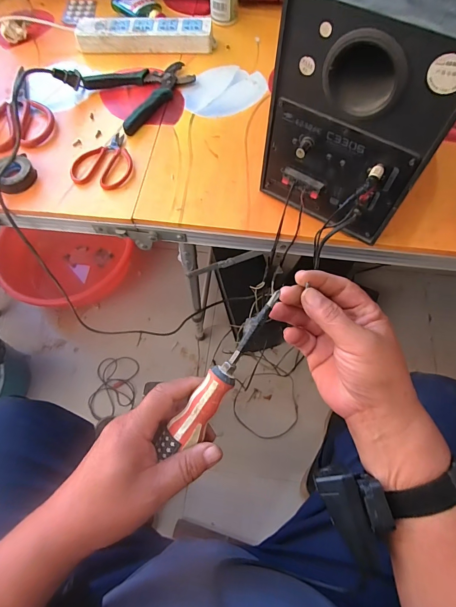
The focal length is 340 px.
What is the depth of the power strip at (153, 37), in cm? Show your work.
Edge pixels: (74, 35), (213, 35)
Real size parallel to the image plane ≈ 24.0 cm
Size in pixels = 213 − 74 = 139 px
Depth = focal length × real size ÷ size in pixels = 340 × 24.0 ÷ 139 = 58.7 cm
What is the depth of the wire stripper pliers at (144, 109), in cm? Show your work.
Edge pixels: (122, 126), (196, 78)
Real size parallel to the image plane ≈ 13.8 cm
Size in pixels = √((196 − 122)² + (126 − 78)²) = 88 px
Depth = focal length × real size ÷ size in pixels = 340 × 13.8 ÷ 88 = 53.3 cm
